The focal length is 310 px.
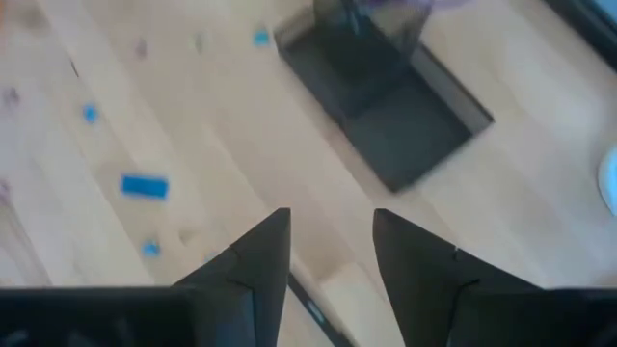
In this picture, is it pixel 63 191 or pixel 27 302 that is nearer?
pixel 27 302

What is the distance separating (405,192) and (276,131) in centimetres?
15.2

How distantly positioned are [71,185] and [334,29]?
344 millimetres

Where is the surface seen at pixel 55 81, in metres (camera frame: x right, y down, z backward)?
(-0.304, -0.111, -0.372)

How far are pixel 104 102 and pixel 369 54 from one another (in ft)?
1.020

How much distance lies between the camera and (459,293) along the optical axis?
0.189 feet

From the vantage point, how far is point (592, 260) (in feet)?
0.986

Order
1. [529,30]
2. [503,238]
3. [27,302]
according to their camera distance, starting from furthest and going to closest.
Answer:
[529,30] → [503,238] → [27,302]

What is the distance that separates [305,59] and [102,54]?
24.6cm

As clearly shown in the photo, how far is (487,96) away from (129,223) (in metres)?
0.410

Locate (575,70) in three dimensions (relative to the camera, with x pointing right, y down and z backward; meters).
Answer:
(0.284, -0.110, -0.329)

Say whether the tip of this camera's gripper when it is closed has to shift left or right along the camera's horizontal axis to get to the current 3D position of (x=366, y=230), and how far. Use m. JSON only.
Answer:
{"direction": "right", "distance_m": 0.050}

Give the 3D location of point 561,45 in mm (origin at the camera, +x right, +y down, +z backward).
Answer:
(274, -139, -334)

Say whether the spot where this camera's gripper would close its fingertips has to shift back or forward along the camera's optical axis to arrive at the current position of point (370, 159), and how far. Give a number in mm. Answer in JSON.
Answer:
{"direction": "forward", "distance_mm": 219}

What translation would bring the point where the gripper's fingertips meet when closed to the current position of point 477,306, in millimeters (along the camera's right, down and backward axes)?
(19, 4, 56)

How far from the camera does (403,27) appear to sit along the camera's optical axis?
34.4cm

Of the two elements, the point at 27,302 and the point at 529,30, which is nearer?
the point at 27,302

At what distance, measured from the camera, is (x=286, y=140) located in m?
0.341

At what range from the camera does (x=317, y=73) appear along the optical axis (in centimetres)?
34.7

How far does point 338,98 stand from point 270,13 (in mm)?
134

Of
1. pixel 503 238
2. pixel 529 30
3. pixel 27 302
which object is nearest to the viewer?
pixel 27 302

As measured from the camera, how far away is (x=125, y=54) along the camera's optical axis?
37.1 centimetres

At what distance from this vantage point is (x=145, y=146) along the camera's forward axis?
0.351 m

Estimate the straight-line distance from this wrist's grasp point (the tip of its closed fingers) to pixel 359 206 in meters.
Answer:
0.220

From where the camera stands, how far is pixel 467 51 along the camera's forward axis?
1.119ft

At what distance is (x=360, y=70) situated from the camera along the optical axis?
0.339m

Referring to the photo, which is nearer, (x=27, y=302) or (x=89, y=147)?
(x=27, y=302)
